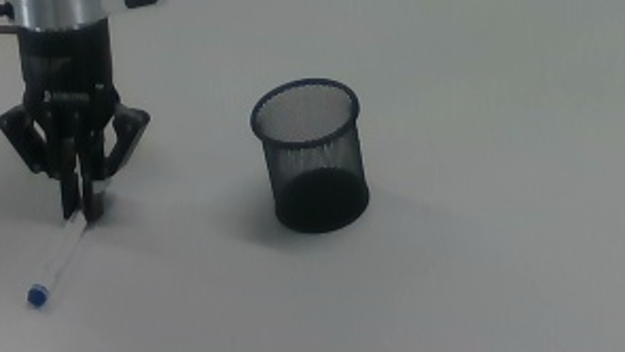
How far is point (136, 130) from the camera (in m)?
1.08
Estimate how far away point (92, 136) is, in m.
1.09
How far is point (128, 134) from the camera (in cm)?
107.8
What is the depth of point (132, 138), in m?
1.08
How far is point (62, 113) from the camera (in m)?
1.09
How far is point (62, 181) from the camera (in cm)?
111.2
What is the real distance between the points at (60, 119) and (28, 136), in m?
0.04
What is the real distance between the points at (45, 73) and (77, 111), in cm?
4.5
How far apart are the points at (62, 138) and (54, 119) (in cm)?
2.1
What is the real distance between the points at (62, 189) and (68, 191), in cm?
0.6
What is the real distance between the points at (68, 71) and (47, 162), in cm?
10.5
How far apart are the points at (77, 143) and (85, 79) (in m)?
0.06
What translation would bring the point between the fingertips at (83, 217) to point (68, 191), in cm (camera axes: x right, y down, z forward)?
-1.0, -2.4, -1.1
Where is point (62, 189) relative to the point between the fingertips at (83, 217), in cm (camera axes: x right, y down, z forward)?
-1.5, -2.6, -1.5
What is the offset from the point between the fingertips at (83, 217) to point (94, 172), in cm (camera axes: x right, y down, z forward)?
1.5, -4.2, -2.9
